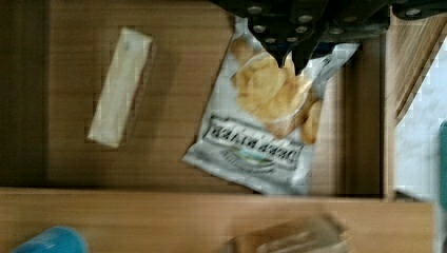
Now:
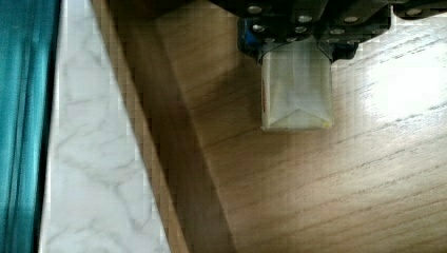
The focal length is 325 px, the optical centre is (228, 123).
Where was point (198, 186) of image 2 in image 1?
[30, 114]
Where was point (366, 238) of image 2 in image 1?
[124, 177]
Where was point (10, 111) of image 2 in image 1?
out of view
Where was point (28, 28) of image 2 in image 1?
out of view
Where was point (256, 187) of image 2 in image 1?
[75, 128]
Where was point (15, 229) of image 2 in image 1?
out of view
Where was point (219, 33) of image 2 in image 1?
[88, 25]
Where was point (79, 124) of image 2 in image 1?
out of view
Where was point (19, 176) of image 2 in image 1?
out of view
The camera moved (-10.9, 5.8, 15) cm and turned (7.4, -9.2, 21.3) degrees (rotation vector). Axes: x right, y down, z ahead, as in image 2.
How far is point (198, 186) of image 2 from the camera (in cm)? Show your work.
In image 1: (30, 114)
Lens distortion: small
Without the rotation = (30, 114) rotated by (-7.4, 9.2, -21.3) degrees = (109, 214)
Disparity in x = 109 − 198 = -89 px
Pixels from centre = 109 − 228 = -119 px
Depth = (focal length × move right − pixels from centre × move ahead) ÷ disparity = (325 × (-10.9) − (-119) × 15) ÷ (-89) = (-3542.5 − (-1785)) ÷ (-89) = -1757.5 ÷ (-89) = 19.7 cm
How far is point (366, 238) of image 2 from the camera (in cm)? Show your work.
In image 1: (124, 177)
Lens distortion: small
Without the rotation = (124, 177) rotated by (-7.4, 9.2, -21.3) degrees = (210, 243)
Disparity in x = 210 − 366 = -156 px
Pixels from centre = 210 − 228 = -18 px
Depth = (focal length × move right − pixels from centre × move ahead) ÷ disparity = (325 × (-10.9) − (-18) × 15) ÷ (-156) = (-3542.5 − (-270)) ÷ (-156) = -3272.5 ÷ (-156) = 21.0 cm
